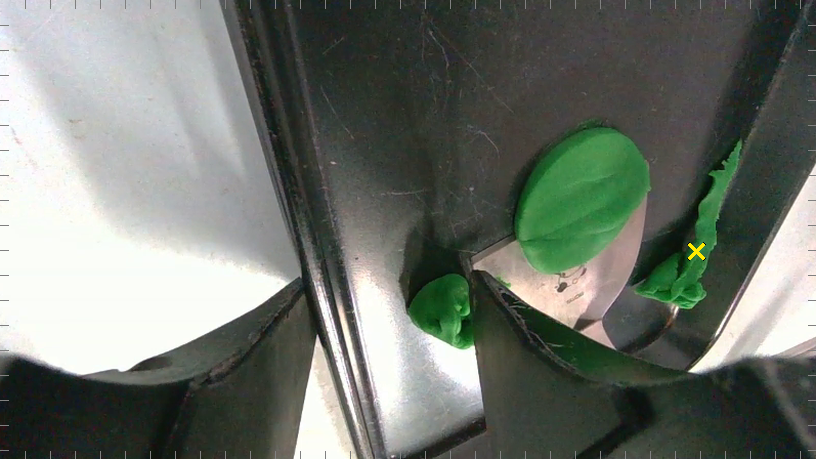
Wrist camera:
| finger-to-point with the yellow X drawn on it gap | 7.2 inches |
